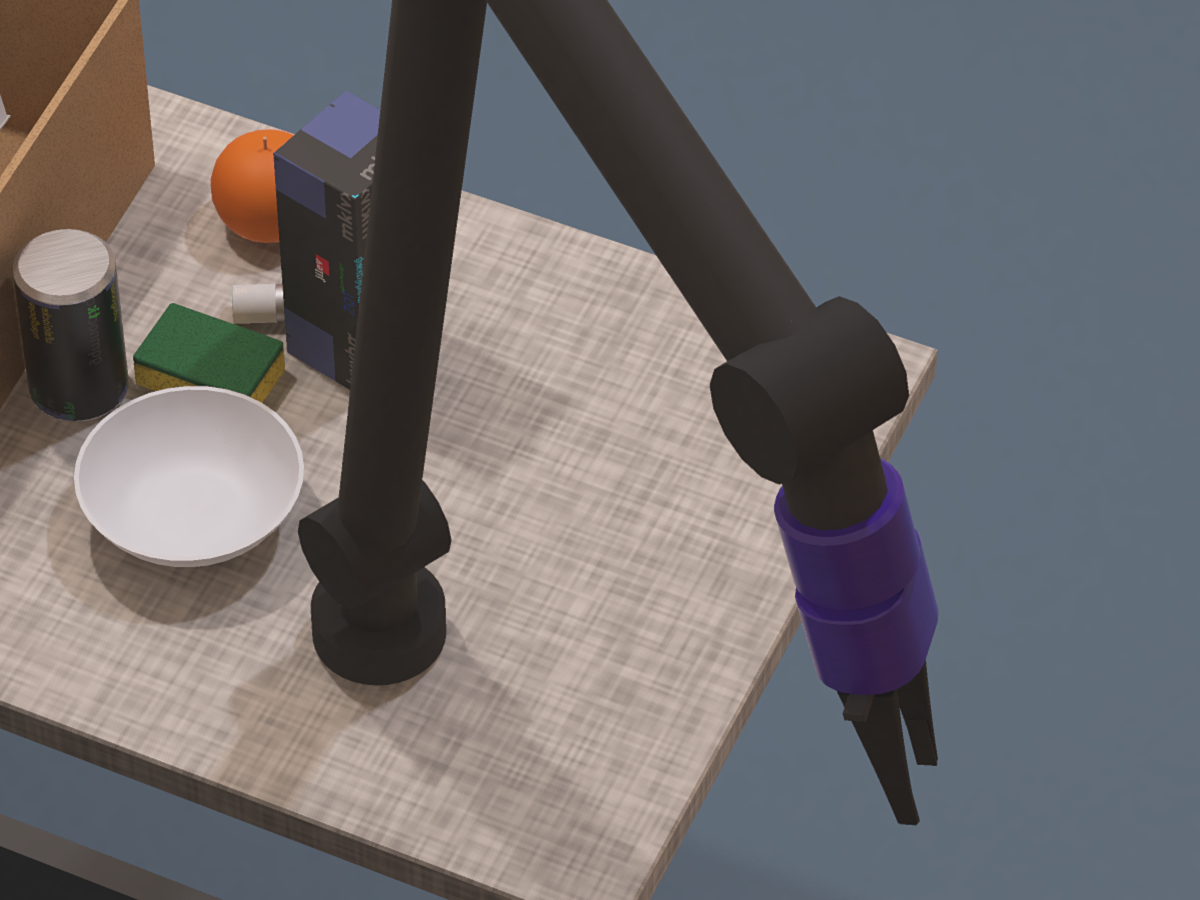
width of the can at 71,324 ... 0.06 meters
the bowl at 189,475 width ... 0.15 meters
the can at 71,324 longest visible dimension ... 0.13 meters
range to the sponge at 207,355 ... 2.95 meters
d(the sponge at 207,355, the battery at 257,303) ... 0.06 meters
